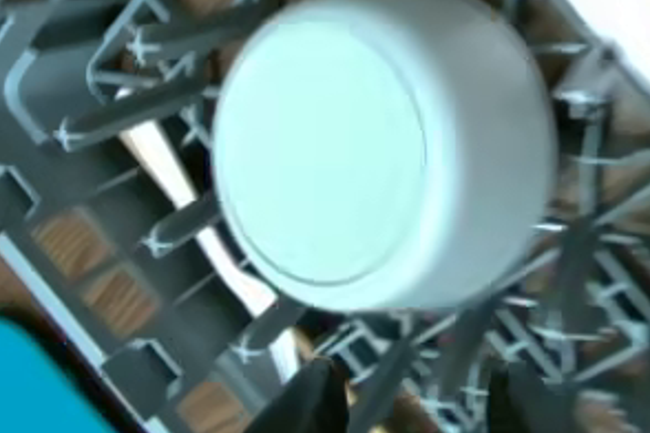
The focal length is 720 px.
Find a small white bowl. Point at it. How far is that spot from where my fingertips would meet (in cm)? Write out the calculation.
Where the fingertips would meet: at (412, 399), depth ≈ 9.5 cm
Small white bowl: at (388, 142), depth ≈ 21.7 cm
Ahead = object depth - fingertip depth = 21.7 - 9.5 = 12.2 cm
Right of the fingertips ≈ -0.8 cm
Down from the fingertips ≈ -3.3 cm
Straight-line distance = √(ahead² + right² + down²) = √(12.2² + (-0.8)² + (-3.3)²) = 12.7 cm
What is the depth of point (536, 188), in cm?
25.3
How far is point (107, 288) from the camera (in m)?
0.31
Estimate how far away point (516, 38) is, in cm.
26.3
